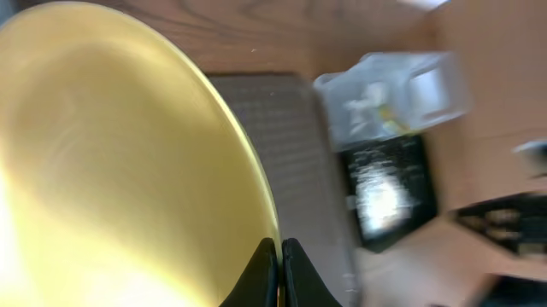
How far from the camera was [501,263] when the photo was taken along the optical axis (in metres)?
0.791

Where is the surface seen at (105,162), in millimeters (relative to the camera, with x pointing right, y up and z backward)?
(-75, -4, -122)

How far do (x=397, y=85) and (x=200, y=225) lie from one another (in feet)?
2.089

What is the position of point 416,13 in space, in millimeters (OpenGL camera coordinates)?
(387, 387, -754)

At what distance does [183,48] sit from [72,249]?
0.308 meters

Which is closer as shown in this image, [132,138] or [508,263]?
[132,138]

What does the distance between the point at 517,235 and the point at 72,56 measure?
39.9cm

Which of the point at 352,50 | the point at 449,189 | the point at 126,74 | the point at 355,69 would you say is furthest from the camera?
the point at 449,189

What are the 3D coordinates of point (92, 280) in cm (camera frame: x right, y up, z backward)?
(-8.1, -5.6, -12.2)

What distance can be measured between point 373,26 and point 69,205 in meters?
0.674

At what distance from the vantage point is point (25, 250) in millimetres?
124

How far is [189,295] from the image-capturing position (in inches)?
4.61

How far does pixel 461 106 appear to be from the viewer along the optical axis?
59.0 centimetres

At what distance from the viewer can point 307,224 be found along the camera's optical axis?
436 mm

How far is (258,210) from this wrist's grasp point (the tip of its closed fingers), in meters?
0.019

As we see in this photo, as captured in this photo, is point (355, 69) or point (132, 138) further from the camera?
point (355, 69)

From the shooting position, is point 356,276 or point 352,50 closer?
point 356,276

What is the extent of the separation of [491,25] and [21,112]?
38.33 inches

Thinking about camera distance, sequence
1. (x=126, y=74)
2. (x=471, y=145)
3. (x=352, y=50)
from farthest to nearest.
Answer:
1. (x=471, y=145)
2. (x=352, y=50)
3. (x=126, y=74)

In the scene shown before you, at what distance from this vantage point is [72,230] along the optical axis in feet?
0.405

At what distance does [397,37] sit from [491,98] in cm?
33.5

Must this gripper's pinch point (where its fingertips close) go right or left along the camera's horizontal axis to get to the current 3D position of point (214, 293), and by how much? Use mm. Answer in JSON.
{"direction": "left", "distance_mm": 25}

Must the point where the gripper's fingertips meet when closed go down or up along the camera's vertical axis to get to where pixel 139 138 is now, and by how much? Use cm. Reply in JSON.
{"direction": "up", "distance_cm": 4.0}

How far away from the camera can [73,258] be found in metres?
0.123

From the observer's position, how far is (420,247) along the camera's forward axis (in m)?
0.598

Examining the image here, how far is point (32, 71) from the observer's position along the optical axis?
120 mm

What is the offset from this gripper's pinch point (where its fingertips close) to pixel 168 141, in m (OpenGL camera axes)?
(-0.044, 0.039, -0.021)
